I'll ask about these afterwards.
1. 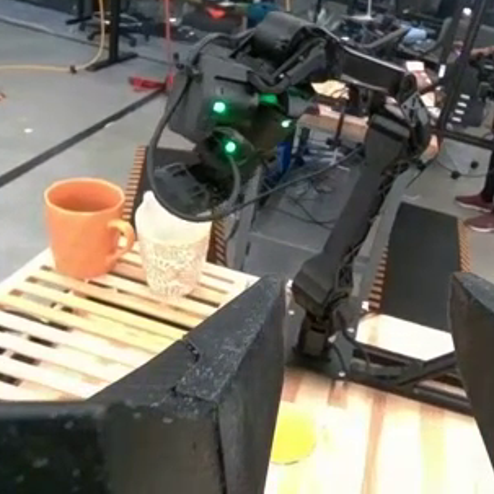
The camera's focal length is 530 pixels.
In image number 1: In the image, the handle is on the left.
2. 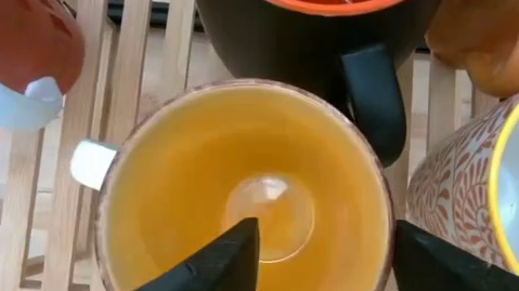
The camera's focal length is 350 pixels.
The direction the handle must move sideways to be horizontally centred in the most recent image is left.
